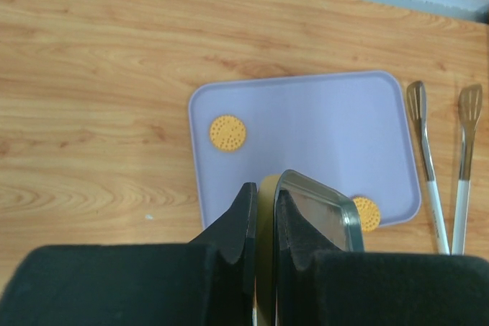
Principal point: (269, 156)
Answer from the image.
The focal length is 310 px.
Q: Report x, y, z in centimeters for the cookie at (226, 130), relative to the camera, with axes x right, y down, z forward.
A: (-5.6, -3.3, 40.6)
